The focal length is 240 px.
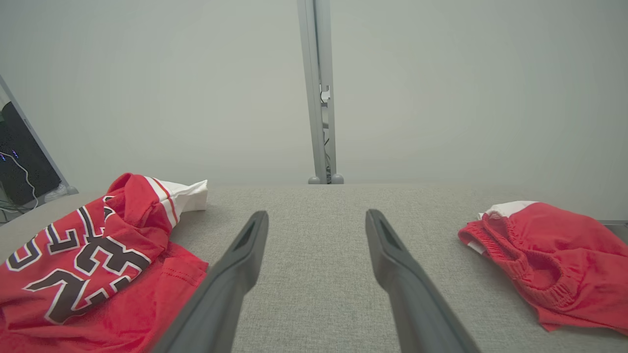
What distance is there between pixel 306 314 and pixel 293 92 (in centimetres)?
57.6

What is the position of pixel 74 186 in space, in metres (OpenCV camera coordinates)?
(-0.925, -0.042, 0.914)

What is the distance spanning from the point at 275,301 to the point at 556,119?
810 mm

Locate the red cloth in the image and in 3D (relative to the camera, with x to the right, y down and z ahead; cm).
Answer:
(544, 259), at (21.3, 5.8, 21.5)

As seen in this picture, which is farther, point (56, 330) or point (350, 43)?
point (350, 43)

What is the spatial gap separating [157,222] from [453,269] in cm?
33.6

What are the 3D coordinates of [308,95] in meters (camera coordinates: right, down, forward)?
(-0.014, -0.271, 0.650)

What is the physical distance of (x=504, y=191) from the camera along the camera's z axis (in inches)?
15.57

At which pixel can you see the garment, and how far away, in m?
[93, 265], 0.223 m

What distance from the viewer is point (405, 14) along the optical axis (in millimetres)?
533

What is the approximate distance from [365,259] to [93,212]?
29.9cm

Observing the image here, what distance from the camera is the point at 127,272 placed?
0.759 ft

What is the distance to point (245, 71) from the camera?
24.95 inches

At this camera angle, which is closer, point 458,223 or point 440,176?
point 458,223

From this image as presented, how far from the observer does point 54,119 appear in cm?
76.8

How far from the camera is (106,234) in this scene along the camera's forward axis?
23.9 cm

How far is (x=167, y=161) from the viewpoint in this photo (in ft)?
2.640

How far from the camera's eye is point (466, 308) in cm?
21.6

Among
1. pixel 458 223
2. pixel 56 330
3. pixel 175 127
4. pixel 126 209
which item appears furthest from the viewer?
pixel 175 127
